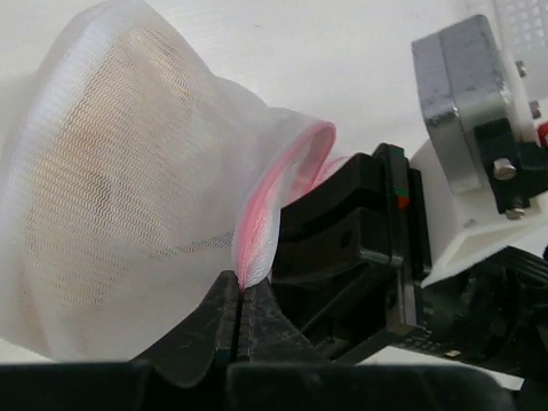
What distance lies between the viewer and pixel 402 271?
0.161 m

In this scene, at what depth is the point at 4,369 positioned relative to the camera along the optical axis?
0.033m

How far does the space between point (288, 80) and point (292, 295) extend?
0.210 metres

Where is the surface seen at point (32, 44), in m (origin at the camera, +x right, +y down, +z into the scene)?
(-0.142, -0.095, 0.263)

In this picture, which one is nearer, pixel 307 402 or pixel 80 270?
pixel 307 402

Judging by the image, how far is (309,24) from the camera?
364 mm

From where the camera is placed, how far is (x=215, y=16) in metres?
0.323

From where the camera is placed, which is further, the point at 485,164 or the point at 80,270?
the point at 80,270

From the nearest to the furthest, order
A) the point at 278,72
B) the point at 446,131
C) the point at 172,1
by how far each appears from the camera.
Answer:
the point at 446,131, the point at 172,1, the point at 278,72

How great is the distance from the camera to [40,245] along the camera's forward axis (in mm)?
166

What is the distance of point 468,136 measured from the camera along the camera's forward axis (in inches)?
5.02

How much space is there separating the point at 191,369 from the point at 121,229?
11.4cm

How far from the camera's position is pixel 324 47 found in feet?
1.220

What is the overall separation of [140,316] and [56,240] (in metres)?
0.043

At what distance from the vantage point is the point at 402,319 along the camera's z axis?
0.154 metres

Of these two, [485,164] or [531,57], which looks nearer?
[485,164]

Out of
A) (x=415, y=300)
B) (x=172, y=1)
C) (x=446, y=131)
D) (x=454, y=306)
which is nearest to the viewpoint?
(x=446, y=131)

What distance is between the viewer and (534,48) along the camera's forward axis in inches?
17.87

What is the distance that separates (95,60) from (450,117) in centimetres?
12.5

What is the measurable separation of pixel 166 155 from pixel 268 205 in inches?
2.29

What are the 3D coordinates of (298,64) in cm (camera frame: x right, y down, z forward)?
(1.9, -11.0, 35.9)

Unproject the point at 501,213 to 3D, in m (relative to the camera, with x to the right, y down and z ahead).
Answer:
(0.069, 0.003, 0.137)

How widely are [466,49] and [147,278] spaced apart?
5.36 inches
